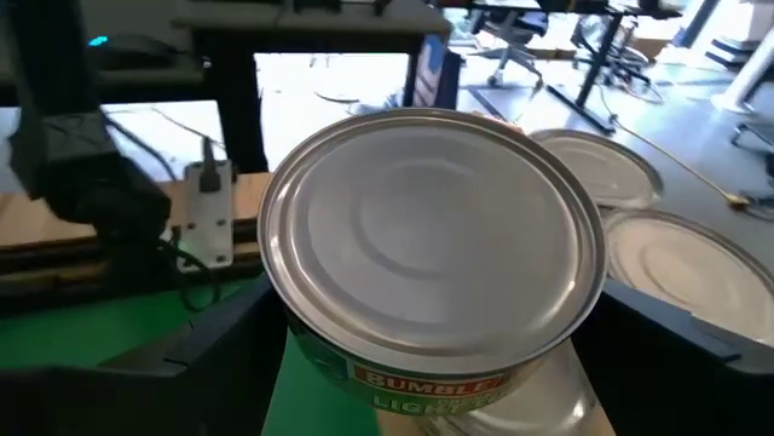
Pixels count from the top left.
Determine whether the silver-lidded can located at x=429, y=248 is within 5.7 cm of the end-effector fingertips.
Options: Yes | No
Yes
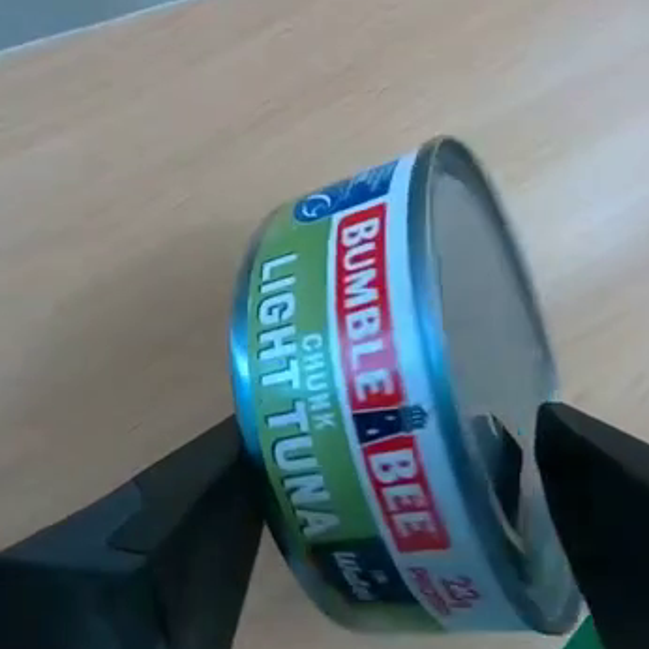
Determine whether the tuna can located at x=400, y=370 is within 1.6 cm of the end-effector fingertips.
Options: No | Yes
No
